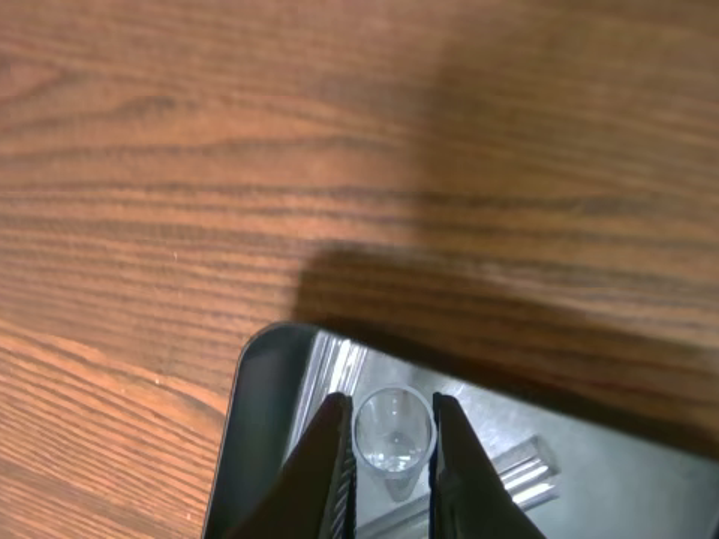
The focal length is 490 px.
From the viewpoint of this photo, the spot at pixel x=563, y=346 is 17.8 cm away.
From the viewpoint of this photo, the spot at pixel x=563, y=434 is 18.0 cm away.
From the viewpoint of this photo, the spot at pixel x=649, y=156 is 16.4 cm away.
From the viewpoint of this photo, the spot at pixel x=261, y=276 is 21.0 cm away.
